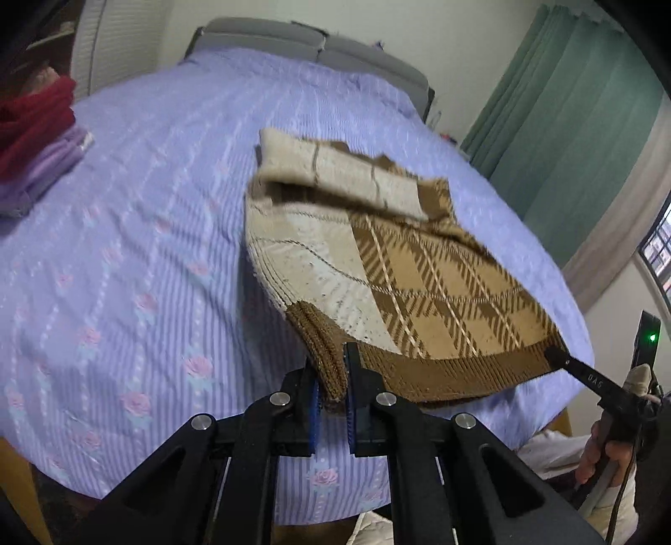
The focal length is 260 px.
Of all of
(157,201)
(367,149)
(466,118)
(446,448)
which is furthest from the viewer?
(466,118)

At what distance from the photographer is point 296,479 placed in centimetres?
15.6

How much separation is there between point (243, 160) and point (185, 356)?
0.898 ft

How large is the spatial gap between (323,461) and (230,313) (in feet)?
0.469

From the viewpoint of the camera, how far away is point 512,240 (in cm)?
54.4

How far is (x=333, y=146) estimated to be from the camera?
41.4cm

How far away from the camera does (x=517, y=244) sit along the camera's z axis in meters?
0.545

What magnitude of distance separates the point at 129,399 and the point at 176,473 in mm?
141

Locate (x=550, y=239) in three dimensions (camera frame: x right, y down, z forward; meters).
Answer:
(1.387, -0.291, 1.180)

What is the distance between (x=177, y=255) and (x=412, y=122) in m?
1.319

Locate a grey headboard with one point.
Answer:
[302,42]

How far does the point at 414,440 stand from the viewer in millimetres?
58

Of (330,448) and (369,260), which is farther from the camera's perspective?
(369,260)

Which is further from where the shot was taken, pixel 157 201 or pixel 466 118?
pixel 466 118

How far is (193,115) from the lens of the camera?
0.364 meters

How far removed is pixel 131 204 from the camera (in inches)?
8.48

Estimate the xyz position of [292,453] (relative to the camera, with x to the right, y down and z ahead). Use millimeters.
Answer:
(-12, 50, 64)

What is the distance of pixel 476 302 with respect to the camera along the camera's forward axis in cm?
30.7
